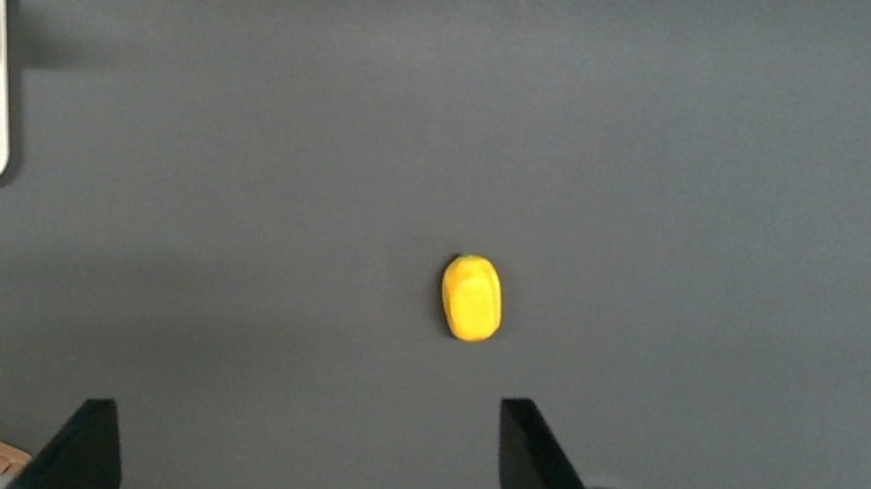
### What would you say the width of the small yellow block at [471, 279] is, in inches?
2.0 in

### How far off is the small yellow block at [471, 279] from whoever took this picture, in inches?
22.4 in

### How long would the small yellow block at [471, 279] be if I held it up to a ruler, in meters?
0.075 m

